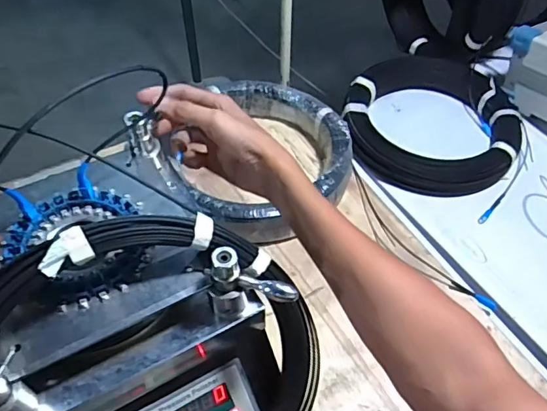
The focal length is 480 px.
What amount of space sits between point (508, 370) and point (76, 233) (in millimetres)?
313

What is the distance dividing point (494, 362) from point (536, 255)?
52.7 centimetres

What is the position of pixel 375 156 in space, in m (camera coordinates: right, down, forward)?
(0.183, -0.085, 0.856)

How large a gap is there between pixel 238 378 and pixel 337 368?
0.212m

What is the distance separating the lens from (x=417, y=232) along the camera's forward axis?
29.99 inches

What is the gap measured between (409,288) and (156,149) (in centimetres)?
27.5

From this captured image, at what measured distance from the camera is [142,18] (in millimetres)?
2499

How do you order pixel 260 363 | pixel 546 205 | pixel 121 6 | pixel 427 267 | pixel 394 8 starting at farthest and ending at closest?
pixel 121 6 > pixel 394 8 > pixel 546 205 > pixel 427 267 > pixel 260 363

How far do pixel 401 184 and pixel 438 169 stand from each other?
2.67 inches

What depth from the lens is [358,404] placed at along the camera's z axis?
0.576 m

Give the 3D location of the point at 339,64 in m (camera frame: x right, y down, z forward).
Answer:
(0.284, -0.588, 2.086)

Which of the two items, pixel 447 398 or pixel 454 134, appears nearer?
pixel 447 398

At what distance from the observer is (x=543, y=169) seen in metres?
0.849

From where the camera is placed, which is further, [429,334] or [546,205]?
[546,205]

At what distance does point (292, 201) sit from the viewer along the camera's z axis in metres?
0.440

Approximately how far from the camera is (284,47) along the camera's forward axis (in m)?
0.950

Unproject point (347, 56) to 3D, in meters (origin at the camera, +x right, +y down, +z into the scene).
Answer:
(0.309, -0.602, 2.021)

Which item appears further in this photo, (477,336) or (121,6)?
(121,6)

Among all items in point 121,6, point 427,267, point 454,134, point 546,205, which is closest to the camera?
point 427,267

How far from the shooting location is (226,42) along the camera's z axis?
2.015 meters

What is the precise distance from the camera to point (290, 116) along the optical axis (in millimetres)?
883

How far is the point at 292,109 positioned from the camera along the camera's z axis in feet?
2.864

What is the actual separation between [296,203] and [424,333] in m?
0.159
